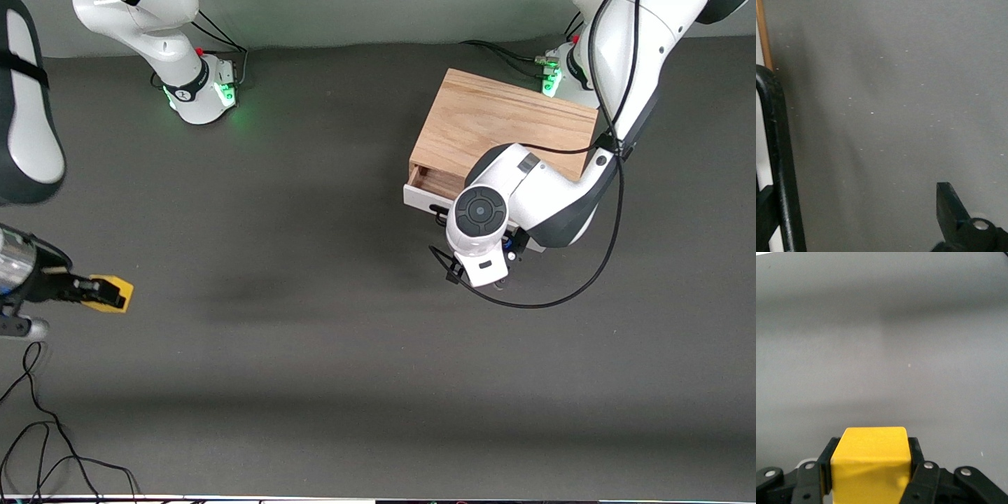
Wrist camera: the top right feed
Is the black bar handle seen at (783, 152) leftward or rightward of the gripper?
left
